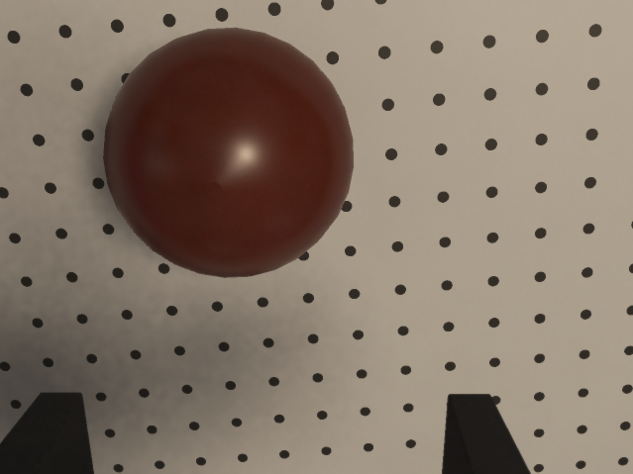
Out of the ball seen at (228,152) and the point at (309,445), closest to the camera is the ball seen at (228,152).
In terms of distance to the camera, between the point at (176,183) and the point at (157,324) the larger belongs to the point at (157,324).
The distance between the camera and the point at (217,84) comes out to 158 mm.
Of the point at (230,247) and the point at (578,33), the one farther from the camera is the point at (578,33).
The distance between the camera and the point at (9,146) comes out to 223 mm.
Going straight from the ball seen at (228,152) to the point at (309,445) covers 145 mm.
